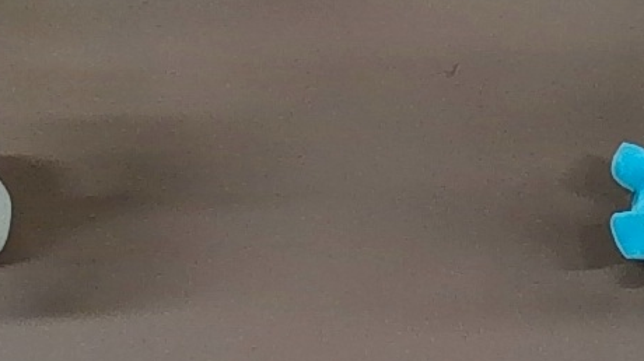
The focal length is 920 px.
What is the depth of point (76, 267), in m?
1.115
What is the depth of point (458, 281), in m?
1.098
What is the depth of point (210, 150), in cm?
116.4
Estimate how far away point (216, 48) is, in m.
1.218
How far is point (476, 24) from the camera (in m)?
1.224
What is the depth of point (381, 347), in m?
1.069
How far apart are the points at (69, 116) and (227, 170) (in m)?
0.221
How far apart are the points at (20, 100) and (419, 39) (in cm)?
52.6
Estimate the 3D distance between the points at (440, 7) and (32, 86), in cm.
54.6
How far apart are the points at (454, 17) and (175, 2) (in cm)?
37.5
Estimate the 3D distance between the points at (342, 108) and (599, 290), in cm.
38.8
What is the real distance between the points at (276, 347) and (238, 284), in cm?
8.9
